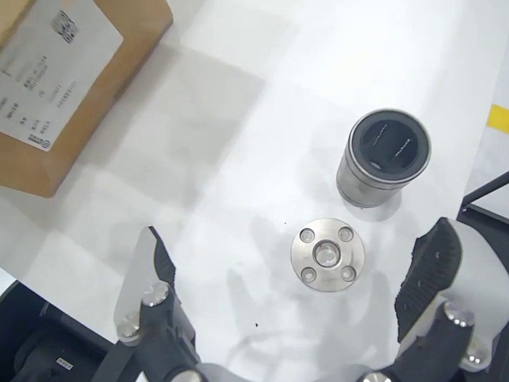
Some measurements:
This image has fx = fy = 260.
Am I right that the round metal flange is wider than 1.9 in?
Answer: yep
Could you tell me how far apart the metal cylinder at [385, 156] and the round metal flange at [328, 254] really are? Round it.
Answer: Approximately 3 in.
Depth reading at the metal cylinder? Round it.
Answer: I'd say 7 in.
